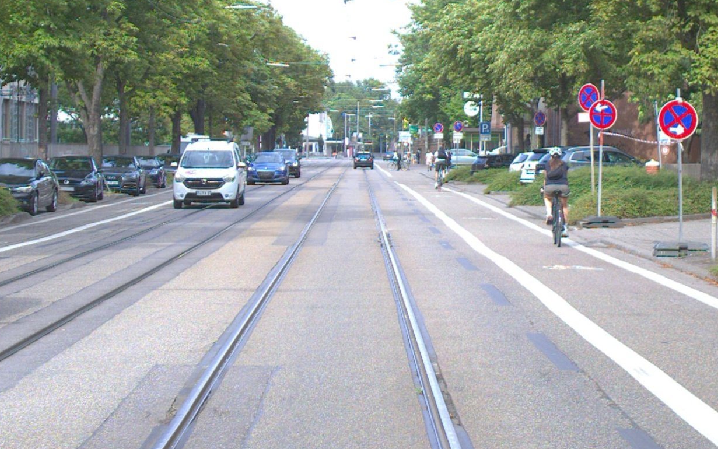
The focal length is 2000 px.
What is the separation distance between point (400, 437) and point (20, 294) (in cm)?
1089

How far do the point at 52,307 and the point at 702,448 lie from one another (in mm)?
9877

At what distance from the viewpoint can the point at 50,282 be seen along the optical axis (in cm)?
2265

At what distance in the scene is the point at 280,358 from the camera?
14591 mm

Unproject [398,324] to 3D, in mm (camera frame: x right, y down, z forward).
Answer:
(345, 865, 17470)

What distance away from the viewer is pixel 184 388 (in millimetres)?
12725

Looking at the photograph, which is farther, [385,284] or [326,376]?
[385,284]

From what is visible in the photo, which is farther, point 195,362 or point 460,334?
point 460,334

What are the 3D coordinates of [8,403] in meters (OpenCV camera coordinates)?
(-2.07, 1.05, 11.81)

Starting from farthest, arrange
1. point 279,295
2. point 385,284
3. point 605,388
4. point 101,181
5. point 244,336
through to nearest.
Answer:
point 101,181 > point 385,284 > point 279,295 > point 244,336 > point 605,388

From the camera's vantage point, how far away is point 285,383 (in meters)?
13.1

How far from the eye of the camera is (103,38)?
212 ft

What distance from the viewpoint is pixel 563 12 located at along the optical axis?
74.6 metres

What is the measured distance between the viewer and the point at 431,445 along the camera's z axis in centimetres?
1029

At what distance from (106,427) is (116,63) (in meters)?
57.3

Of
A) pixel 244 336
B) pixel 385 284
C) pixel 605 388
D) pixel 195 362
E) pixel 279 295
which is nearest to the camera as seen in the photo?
pixel 605 388

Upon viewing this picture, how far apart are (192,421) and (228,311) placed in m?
7.30

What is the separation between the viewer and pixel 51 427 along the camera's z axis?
10.8 meters

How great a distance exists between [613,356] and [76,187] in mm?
46859

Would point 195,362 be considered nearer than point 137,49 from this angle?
Yes

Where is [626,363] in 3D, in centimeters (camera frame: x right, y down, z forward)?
(195, 101, 1461)

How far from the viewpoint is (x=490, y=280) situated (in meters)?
23.8

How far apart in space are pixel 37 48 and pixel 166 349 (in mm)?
39974
